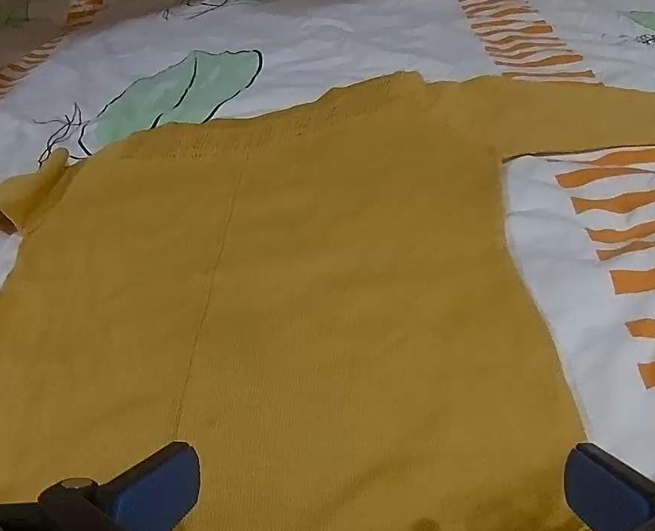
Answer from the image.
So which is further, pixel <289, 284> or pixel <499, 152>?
pixel <499, 152>
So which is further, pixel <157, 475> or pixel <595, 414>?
pixel <595, 414>
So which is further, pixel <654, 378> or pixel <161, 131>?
pixel <161, 131>
